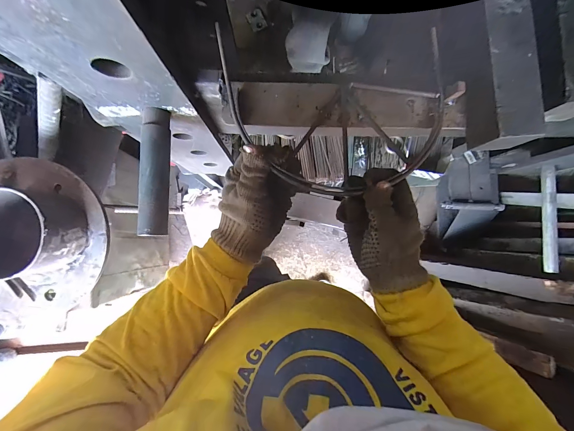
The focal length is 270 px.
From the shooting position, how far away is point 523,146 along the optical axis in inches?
30.26

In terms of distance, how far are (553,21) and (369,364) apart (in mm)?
391

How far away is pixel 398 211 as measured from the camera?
0.294 meters

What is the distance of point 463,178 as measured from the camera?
35.31 inches

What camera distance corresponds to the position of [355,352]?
26.1 cm

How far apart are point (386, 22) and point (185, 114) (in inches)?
48.88

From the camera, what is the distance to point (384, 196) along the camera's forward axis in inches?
11.12

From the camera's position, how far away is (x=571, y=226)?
78.2cm

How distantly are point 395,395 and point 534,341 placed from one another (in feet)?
2.686

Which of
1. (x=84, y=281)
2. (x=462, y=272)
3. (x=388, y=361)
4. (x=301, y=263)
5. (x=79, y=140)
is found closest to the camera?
(x=388, y=361)

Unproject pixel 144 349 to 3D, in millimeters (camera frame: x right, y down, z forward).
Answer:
(-142, 134, 274)

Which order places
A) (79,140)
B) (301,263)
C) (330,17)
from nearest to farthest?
(79,140), (330,17), (301,263)

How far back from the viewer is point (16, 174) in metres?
0.400

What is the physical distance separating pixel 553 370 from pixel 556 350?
54mm

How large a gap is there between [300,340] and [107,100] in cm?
34.0

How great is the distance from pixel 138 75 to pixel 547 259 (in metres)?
0.887

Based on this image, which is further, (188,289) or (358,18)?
(358,18)

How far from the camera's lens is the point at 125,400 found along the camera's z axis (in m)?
0.248

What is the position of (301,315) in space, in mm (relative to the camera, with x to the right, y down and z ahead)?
(15, 103, 281)

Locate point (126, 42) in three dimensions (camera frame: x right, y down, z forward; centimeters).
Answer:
(-12.8, -13.9, 21.9)

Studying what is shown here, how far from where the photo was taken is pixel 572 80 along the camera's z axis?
10.81 inches

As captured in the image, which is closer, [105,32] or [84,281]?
[105,32]

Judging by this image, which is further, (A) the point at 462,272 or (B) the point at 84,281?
(A) the point at 462,272
